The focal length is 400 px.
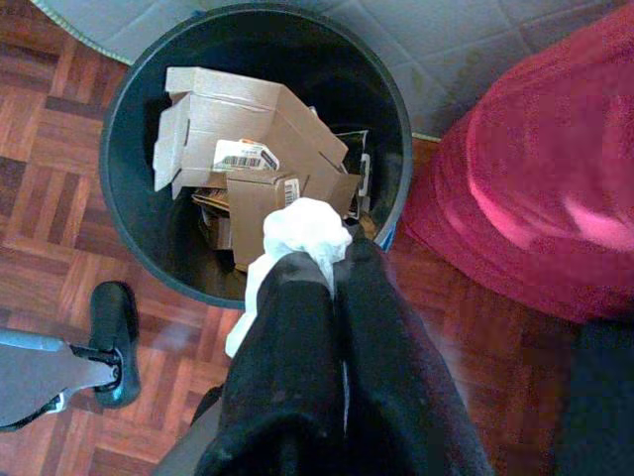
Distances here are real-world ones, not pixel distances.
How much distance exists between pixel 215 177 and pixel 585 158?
38.7 centimetres

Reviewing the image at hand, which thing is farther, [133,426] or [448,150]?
[133,426]

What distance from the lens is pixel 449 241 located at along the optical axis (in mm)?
484

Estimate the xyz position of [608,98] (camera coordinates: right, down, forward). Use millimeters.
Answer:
(151, -70, 207)

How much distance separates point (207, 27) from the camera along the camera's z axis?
1.321 ft

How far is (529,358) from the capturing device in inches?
25.69

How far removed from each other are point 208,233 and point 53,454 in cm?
51.0

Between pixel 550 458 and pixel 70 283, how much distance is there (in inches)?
33.06

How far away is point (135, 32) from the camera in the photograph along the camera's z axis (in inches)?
22.19

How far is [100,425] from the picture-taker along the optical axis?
2.197ft

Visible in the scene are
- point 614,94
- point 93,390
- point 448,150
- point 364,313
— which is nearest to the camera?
point 364,313

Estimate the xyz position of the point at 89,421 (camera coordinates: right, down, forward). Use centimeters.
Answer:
(-38.3, 31.5, 67.1)

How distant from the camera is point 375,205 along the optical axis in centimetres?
43.6

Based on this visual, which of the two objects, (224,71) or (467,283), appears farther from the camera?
(467,283)

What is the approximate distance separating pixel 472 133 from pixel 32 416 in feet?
1.630

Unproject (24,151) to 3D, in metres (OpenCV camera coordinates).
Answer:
(-0.502, -0.141, 0.682)

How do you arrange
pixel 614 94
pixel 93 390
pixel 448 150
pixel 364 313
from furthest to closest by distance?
pixel 93 390, pixel 448 150, pixel 614 94, pixel 364 313

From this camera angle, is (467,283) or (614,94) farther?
(467,283)

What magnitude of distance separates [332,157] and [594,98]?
10.38 inches

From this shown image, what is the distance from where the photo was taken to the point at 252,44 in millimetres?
442

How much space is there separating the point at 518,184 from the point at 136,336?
616 mm

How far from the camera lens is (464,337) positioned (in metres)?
0.661

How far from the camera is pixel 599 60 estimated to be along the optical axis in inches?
8.40
